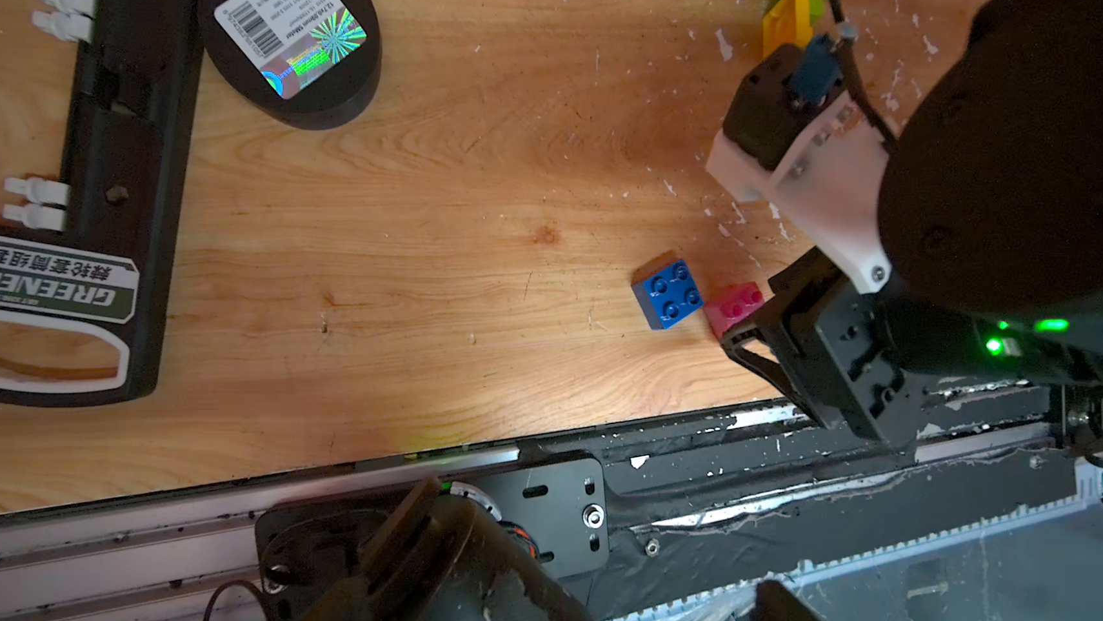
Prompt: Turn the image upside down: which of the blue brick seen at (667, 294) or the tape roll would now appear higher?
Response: the blue brick

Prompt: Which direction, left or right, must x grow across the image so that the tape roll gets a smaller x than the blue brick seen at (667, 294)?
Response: right

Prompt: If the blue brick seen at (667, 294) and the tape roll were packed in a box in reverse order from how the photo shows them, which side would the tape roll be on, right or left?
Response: right

